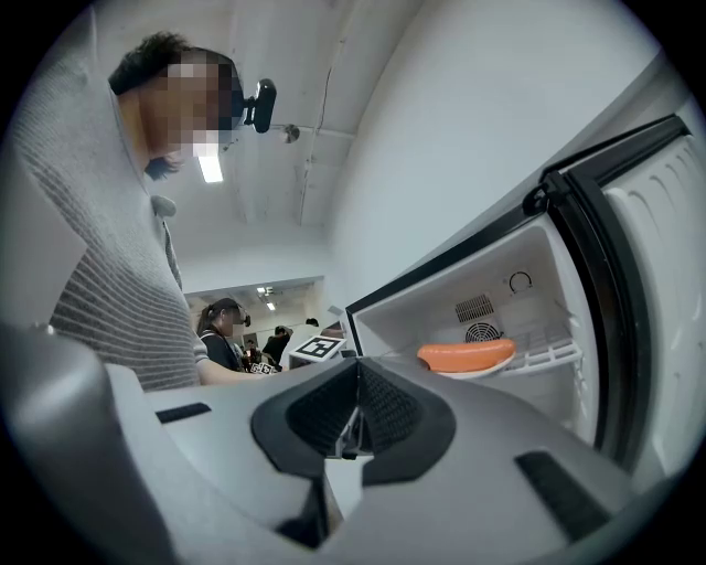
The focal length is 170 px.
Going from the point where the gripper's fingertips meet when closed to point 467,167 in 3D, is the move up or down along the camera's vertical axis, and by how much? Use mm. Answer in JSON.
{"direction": "up", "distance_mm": 616}

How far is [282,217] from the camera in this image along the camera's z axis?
274.7 cm

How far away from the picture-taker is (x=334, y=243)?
2544mm

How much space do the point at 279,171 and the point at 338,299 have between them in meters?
2.033

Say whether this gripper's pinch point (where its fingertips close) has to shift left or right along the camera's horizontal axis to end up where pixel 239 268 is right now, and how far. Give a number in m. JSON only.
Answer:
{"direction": "left", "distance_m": 1.742}

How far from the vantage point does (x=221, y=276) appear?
6.728 feet

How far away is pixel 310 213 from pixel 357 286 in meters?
1.571

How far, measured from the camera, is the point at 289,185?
2.193 meters

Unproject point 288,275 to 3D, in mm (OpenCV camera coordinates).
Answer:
(-1045, -24, 2452)

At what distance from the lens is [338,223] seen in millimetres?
2346

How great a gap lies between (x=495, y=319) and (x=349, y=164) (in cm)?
212.2

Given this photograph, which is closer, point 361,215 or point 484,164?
point 484,164

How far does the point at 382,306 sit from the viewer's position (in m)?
0.322

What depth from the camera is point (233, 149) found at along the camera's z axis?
1321mm

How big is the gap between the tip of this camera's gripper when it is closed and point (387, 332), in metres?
0.322

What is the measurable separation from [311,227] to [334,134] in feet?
5.516

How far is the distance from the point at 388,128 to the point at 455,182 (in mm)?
838

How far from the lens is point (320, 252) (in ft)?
9.158

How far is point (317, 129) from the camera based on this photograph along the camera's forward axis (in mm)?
1366

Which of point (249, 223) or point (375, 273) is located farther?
point (249, 223)

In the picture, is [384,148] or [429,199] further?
[384,148]

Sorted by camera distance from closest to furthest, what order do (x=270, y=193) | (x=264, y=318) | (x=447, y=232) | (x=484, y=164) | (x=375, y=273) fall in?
(x=484, y=164), (x=447, y=232), (x=375, y=273), (x=270, y=193), (x=264, y=318)

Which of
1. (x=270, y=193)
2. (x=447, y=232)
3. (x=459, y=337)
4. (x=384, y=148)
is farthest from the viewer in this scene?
(x=270, y=193)

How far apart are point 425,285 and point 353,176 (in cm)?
192.0

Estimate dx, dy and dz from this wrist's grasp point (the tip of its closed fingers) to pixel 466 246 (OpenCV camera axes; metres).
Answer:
(0.143, -0.090, 0.075)

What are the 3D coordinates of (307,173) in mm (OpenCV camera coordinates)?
(-637, -1341, 1909)

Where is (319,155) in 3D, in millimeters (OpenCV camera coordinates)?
(-444, -1469, 1712)
